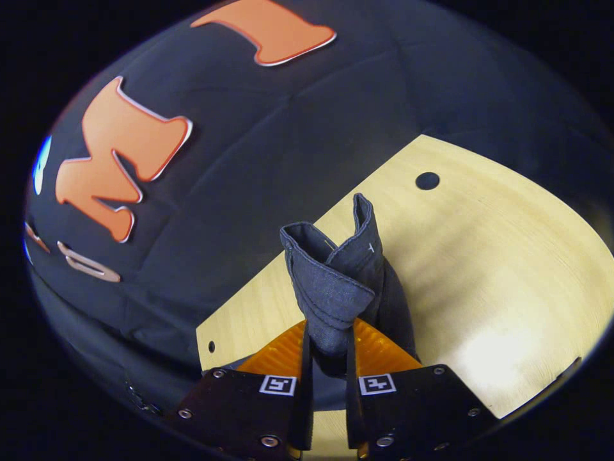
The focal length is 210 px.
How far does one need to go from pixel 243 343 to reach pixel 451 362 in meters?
0.442

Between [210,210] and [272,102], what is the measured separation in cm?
23.7

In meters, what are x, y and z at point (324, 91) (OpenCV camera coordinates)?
(0.022, -0.260, 0.262)

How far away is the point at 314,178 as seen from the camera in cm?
38.7

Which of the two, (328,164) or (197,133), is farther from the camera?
(328,164)

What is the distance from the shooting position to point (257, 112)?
257 millimetres

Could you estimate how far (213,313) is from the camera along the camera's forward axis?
1.890ft

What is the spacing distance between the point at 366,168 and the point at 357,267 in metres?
0.353

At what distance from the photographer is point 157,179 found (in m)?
0.262

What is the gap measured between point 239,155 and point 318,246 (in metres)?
0.237

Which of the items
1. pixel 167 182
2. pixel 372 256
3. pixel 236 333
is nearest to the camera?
pixel 372 256

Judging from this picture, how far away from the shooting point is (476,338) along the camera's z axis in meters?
0.158

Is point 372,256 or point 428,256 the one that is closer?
point 372,256

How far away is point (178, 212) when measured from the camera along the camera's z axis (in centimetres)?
32.1

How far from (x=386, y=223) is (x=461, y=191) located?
0.563 feet

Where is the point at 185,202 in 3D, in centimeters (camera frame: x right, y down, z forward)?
(-21.8, -5.7, 31.5)

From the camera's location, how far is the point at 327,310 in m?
0.116

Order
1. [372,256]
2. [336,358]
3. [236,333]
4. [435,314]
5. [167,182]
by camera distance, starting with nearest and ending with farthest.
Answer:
1. [336,358]
2. [372,256]
3. [435,314]
4. [167,182]
5. [236,333]

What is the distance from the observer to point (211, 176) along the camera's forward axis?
0.304 meters

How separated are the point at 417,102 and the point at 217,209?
1.631 ft

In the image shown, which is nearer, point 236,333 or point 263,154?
point 263,154

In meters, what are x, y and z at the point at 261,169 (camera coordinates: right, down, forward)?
(-0.080, -0.118, 0.333)

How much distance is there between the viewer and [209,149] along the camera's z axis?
27.2 centimetres
